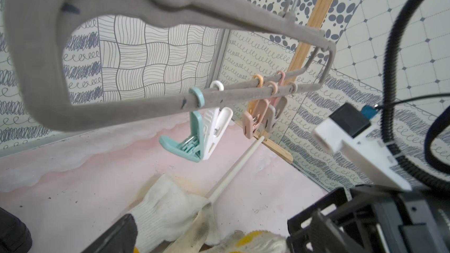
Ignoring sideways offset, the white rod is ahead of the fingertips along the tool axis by 12.0 inches.
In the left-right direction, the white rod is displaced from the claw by 1.9 inches right.
